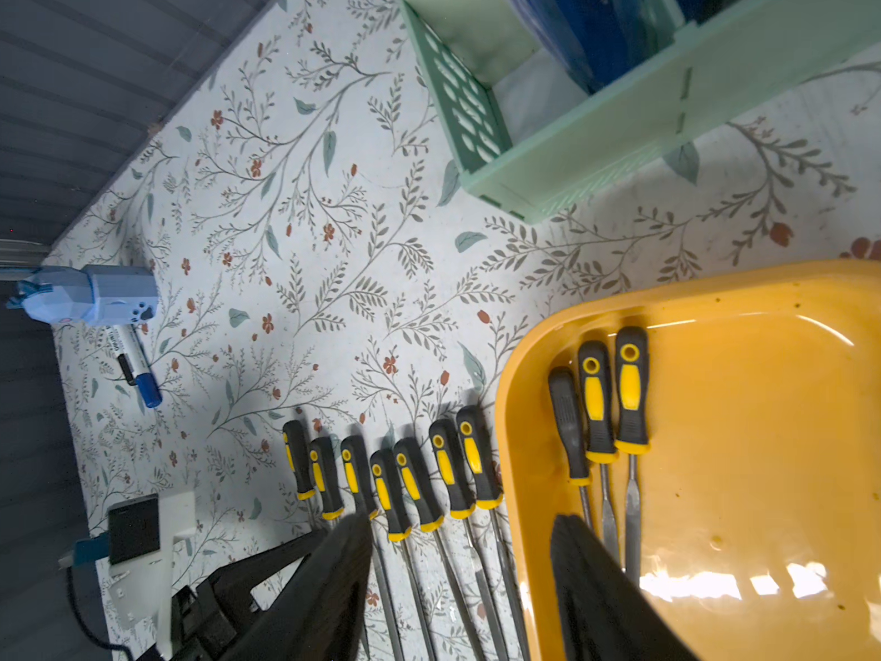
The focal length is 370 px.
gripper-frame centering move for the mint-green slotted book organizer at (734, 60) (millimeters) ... 92 to the right and 106 up
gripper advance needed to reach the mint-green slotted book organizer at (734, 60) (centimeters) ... 9.1
